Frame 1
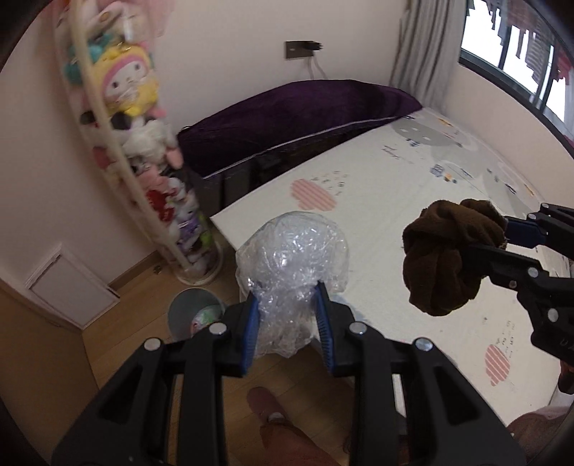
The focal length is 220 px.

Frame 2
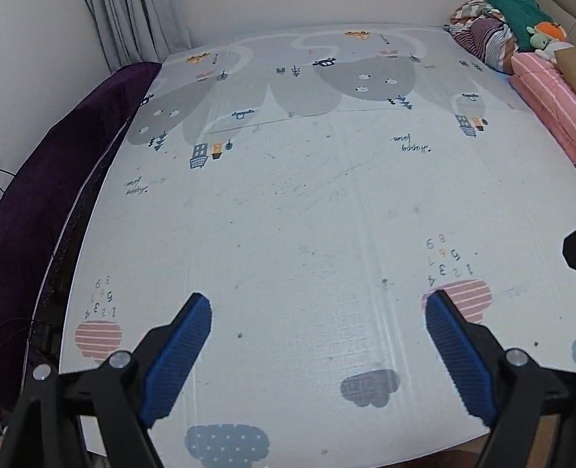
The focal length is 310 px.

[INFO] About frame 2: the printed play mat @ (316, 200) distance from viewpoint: 725 millimeters.
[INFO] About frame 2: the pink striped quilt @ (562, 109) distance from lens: 662 millimeters.
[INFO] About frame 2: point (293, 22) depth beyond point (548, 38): 631 millimeters.
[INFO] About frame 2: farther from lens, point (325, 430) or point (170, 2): Point (170, 2).
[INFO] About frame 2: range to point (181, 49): 1401 millimeters.
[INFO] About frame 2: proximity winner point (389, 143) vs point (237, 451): Point (237, 451).
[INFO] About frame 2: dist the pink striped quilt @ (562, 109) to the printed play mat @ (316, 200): 911 millimeters.
